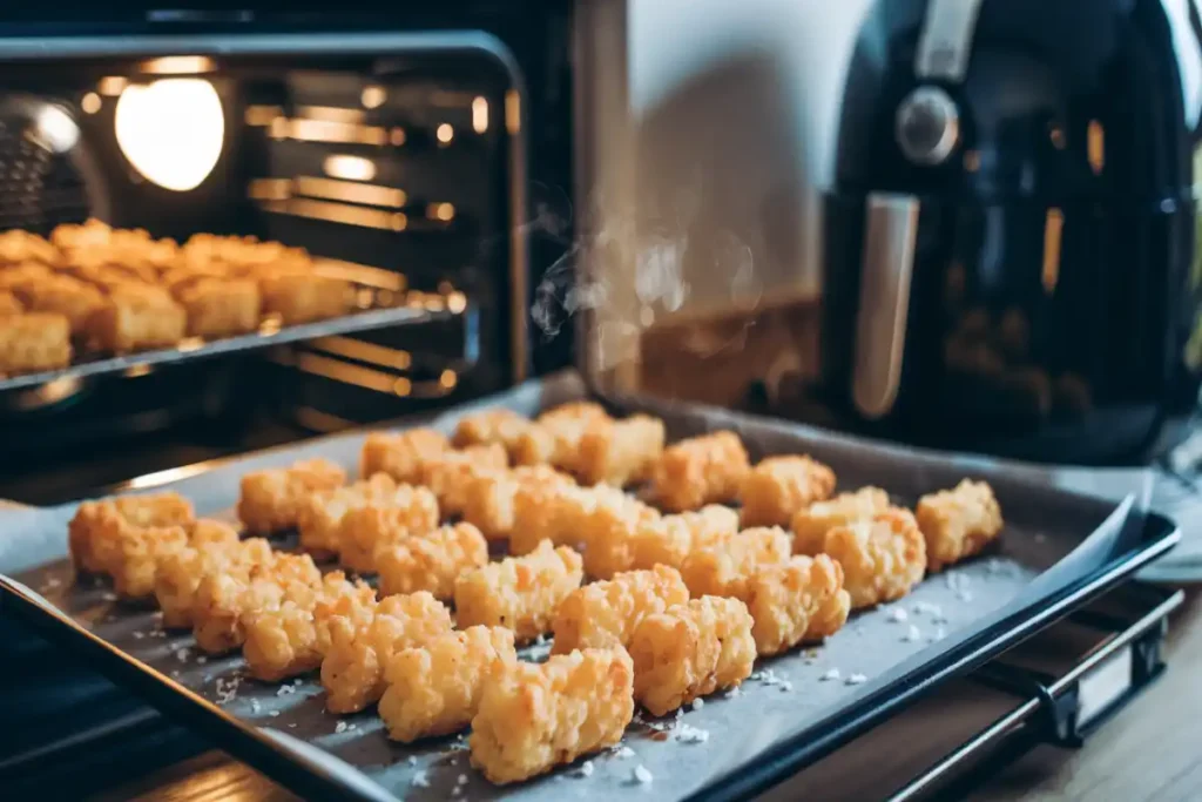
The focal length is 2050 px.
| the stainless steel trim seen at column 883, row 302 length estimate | 4.2 inches |
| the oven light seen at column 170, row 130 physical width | 2.0 inches |
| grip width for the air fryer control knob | 1.5 inches |
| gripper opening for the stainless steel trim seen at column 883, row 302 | 0.9 inches |
